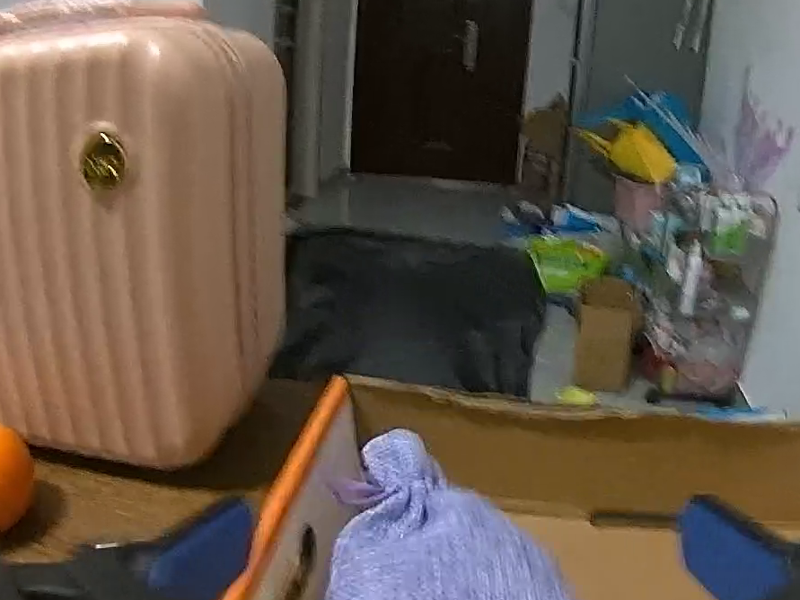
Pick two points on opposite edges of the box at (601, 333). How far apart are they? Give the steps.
Actual size ~ 17.1 cm
Endpoints: (578, 331), (634, 338)
Size in pixels = sqrt((634 - 578)**2 + (338 - 331)**2) = 56 px
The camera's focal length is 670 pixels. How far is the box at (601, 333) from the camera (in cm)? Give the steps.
Depth = focal length * actual size / size in pixels = 670 * 17.1 / 56 = 204.6 cm
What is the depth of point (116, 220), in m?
0.273
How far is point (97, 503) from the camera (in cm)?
31.6
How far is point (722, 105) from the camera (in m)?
2.349
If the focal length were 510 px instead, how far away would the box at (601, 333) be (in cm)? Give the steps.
Depth = focal length * actual size / size in pixels = 510 * 17.1 / 56 = 155.7 cm
